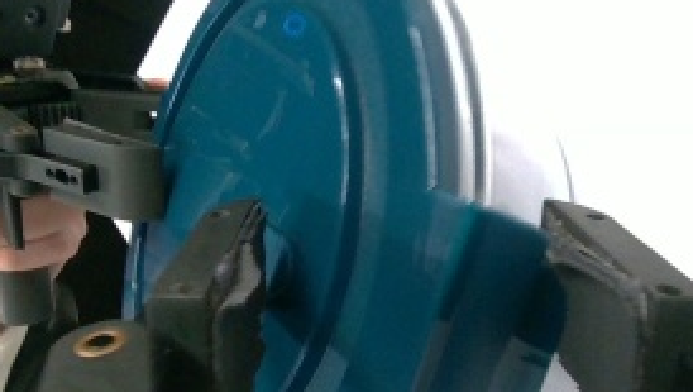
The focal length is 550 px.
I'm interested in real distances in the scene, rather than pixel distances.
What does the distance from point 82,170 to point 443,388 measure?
0.13m

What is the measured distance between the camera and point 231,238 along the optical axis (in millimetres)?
83

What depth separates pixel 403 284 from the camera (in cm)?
7.8

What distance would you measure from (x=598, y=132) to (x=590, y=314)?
0.332ft

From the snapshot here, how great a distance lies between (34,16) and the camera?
22.9 centimetres

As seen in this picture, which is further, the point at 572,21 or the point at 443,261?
the point at 572,21

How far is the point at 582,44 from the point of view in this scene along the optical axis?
17.8 centimetres

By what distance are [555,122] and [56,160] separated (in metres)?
0.16

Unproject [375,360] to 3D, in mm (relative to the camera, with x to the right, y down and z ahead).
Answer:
(4, 24, 79)

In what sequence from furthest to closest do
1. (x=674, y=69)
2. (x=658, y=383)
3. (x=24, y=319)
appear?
(x=24, y=319), (x=674, y=69), (x=658, y=383)

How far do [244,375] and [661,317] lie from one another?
0.05 meters

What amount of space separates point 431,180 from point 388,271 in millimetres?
15

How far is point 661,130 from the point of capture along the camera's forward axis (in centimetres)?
15.1

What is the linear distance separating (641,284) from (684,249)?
8.4cm

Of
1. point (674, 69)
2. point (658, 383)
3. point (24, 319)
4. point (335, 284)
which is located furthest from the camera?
point (24, 319)

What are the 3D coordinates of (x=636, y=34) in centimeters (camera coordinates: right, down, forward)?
(8.8, -4.9, 16.6)

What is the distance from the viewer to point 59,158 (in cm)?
17.1

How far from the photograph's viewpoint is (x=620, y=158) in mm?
156

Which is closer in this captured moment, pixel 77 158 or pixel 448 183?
pixel 448 183

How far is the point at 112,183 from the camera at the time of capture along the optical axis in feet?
0.55

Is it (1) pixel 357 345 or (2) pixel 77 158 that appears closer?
(1) pixel 357 345

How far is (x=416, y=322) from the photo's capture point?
74 mm

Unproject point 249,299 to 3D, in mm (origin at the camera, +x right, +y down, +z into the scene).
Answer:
(-14, 15, 77)
